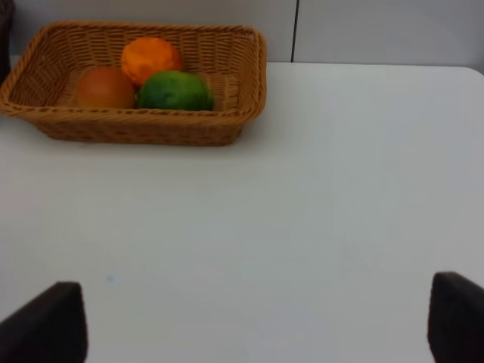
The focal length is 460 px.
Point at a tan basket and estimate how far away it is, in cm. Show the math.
Pixel: (137, 124)
Edges: (5, 79), (266, 87)
Size in pixels = √((266 - 5)² + (87 - 79)²) = 261 px
Real size ≈ 29.4 cm
Distance = focal length · real size / size in pixels = 460 · 29.4 / 261 = 51.8 cm
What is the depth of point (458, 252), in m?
0.456
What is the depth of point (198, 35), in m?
0.616
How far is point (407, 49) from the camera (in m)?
0.657
